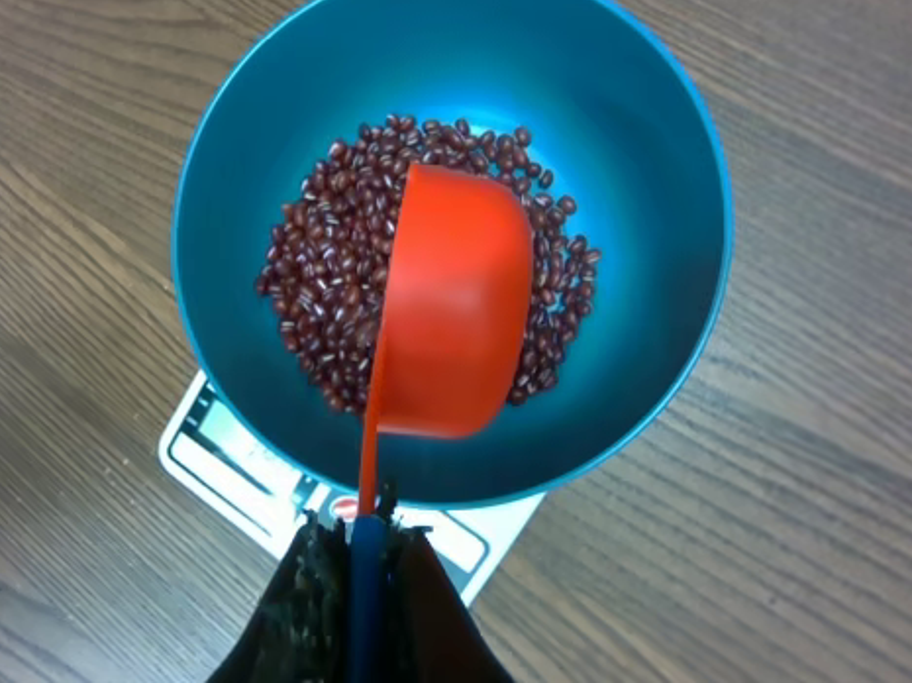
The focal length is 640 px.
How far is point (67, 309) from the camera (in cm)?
32.4
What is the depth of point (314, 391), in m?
0.239
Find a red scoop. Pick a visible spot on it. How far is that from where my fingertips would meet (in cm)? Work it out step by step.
Where the fingertips would meet: pixel (380, 561), depth ≈ 9.5 cm
Red scoop: pixel (446, 301), depth ≈ 12.5 cm
Ahead = object depth - fingertip depth = 12.5 - 9.5 = 3.0 cm
Right of the fingertips ≈ 1.3 cm
Down from the fingertips ≈ -4.0 cm
Straight-line distance = √(ahead² + right² + down²) = √(3.0² + 1.3² + (-4.0)²) = 5.2 cm
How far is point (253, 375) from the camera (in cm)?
21.8
